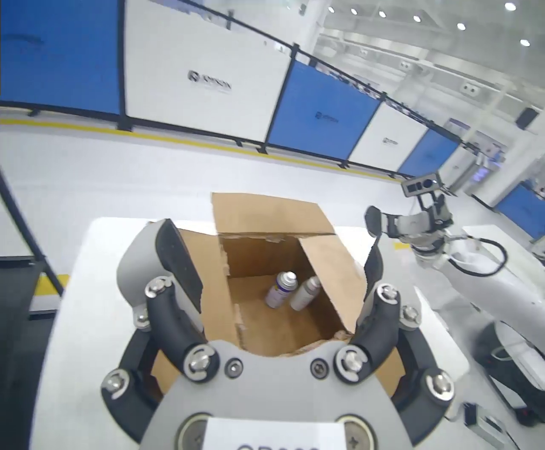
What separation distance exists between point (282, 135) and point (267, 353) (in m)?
2.644

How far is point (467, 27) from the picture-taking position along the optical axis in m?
3.656

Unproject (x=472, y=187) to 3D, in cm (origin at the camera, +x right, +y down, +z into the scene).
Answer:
(476.4, -93.5, 470.0)

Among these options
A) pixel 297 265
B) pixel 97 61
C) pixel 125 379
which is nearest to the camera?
pixel 125 379

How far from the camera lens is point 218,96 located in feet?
6.725

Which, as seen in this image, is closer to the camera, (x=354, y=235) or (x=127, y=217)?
(x=354, y=235)

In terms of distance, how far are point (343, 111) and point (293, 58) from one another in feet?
3.213

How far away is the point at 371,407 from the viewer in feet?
0.166

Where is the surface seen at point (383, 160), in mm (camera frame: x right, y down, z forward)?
(1869, -1151, 3531)

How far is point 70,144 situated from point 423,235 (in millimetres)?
2296

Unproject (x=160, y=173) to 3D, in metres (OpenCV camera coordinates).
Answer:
(-0.969, -0.434, 1.653)

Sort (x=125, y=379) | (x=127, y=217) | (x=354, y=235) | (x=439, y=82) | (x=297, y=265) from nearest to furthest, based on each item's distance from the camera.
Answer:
1. (x=125, y=379)
2. (x=297, y=265)
3. (x=354, y=235)
4. (x=127, y=217)
5. (x=439, y=82)

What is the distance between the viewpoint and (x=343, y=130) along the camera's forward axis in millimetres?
2856

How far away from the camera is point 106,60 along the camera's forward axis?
1.521 m

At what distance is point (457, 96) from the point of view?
429.2cm

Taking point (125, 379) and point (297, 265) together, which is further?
point (297, 265)

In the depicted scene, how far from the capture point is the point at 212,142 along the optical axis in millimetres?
2364

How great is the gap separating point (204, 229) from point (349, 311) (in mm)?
436

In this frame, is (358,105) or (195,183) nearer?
(195,183)

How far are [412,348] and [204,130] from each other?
259.5 centimetres

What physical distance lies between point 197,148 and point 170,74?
676 mm

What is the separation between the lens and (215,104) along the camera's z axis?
2.098m

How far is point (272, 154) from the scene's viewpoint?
2.725 meters
